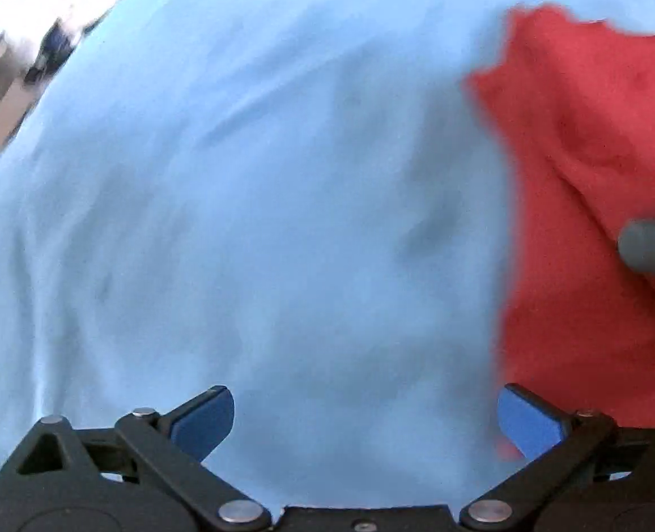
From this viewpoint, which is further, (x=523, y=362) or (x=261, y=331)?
(x=261, y=331)

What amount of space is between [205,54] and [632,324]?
10.39 inches

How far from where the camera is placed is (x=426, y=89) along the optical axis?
0.637ft

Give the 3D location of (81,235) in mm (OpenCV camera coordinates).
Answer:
(-122, -16, 182)

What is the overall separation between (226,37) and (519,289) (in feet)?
0.749

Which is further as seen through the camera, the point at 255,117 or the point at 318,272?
the point at 255,117

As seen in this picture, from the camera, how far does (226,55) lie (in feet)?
0.744

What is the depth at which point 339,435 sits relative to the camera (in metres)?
0.130

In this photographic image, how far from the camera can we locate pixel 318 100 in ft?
0.648

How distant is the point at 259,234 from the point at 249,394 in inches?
2.49

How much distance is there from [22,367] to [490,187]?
22.7cm

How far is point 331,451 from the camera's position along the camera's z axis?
0.128 meters

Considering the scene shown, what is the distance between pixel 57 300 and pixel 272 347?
0.365 feet

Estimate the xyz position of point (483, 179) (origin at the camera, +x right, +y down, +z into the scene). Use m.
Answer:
(0.064, -0.037, 0.165)

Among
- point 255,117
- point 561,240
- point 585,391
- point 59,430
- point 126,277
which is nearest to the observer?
point 59,430

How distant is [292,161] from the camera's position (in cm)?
18.2

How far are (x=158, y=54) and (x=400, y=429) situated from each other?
26.3cm

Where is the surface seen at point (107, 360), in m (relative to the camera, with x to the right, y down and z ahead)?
(-0.092, 0.037, 0.153)

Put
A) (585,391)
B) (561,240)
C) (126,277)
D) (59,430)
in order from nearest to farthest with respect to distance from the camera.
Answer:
(59,430) < (585,391) < (561,240) < (126,277)

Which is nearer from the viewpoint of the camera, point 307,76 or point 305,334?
point 305,334

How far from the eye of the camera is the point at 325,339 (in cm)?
14.6

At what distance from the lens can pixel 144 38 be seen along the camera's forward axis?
0.826ft

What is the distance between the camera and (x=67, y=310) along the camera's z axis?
0.542 feet
